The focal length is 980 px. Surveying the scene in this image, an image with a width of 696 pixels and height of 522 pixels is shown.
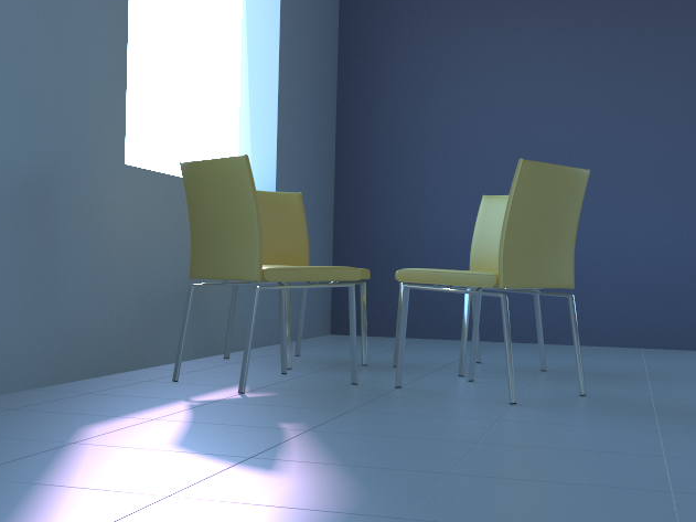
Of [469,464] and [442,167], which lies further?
[442,167]

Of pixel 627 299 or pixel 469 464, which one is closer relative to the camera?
pixel 469 464

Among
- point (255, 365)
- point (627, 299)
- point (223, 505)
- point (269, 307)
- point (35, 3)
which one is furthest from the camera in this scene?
point (627, 299)

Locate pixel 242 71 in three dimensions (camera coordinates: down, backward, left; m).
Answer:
(-0.93, -4.82, 0.52)

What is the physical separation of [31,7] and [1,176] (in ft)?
1.66

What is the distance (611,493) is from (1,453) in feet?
3.72

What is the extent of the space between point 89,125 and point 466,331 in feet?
4.82

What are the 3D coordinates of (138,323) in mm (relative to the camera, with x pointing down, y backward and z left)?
(222, -3452, 739)

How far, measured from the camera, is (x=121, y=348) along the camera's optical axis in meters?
3.34

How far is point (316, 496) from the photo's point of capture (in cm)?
158

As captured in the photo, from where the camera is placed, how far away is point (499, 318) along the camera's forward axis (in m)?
5.42

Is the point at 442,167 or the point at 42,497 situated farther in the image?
the point at 442,167

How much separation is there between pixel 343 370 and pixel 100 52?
1.41m

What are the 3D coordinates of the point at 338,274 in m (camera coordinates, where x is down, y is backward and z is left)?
(0.04, -3.09, 0.03)

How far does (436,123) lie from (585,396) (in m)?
2.82

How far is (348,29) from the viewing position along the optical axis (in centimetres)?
570

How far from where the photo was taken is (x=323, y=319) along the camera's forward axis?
5558 millimetres

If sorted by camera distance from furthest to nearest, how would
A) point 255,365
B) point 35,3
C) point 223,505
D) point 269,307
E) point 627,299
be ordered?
point 627,299 > point 269,307 > point 255,365 > point 35,3 > point 223,505

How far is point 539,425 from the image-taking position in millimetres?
2396

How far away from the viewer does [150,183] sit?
3523 mm

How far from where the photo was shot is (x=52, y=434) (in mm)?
2094

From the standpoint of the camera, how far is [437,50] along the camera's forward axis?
18.2ft

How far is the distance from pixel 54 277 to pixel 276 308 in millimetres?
1940
